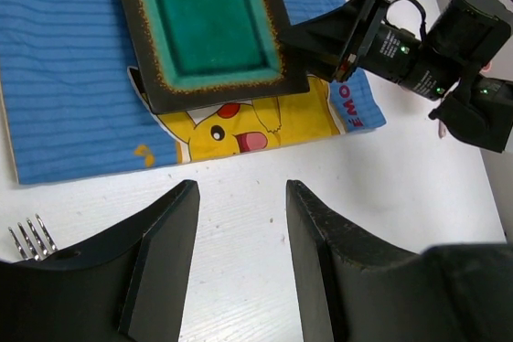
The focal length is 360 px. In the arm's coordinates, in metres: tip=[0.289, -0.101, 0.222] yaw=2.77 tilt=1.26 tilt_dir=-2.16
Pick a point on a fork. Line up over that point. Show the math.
Fork: at (33, 249)
Spot straight below the gripper: (120, 225)
Gap right in the image: about -0.066 m
Gap up in the image: about -0.021 m
Image right, in the arm's axes = (cos(yaw), sin(yaw)) = (cos(2.77), sin(2.77)) = (-0.932, 0.363)
Image up, in the arm's axes = (-sin(yaw), cos(yaw)) = (-0.363, -0.932)
Move = gap right * image right + gap up * image up = -0.066 * (-0.932, 0.363) + (-0.021) * (-0.363, -0.932) = (0.069, -0.004) m
Target = tip + move = (0.289, -0.101) + (0.069, -0.004) = (0.358, -0.105) m
Length of the move = sqrt(0.069^2 + (-0.004)^2) = 0.069 m
Lined up to begin with (within 0.02 m)? 0.069 >= 0.02, so no
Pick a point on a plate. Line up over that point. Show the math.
Plate: at (203, 4)
Spot straight below the gripper: (120, 225)
Gap right in the image: about 0.064 m
Gap up in the image: about 0.254 m
Image right, in the arm's axes = (cos(yaw), sin(yaw)) = (cos(2.77), sin(2.77)) = (-0.932, 0.363)
Image up, in the arm's axes = (-sin(yaw), cos(yaw)) = (-0.363, -0.932)
Move = gap right * image right + gap up * image up = 0.064 * (-0.932, 0.363) + 0.254 * (-0.363, -0.932) = (-0.152, -0.213) m
Target = tip + move = (0.289, -0.101) + (-0.152, -0.213) = (0.137, -0.314) m
Length of the move = sqrt((-0.152)^2 + (-0.213)^2) = 0.262 m
Lined up to begin with (within 0.02 m)? 0.262 >= 0.02, so no
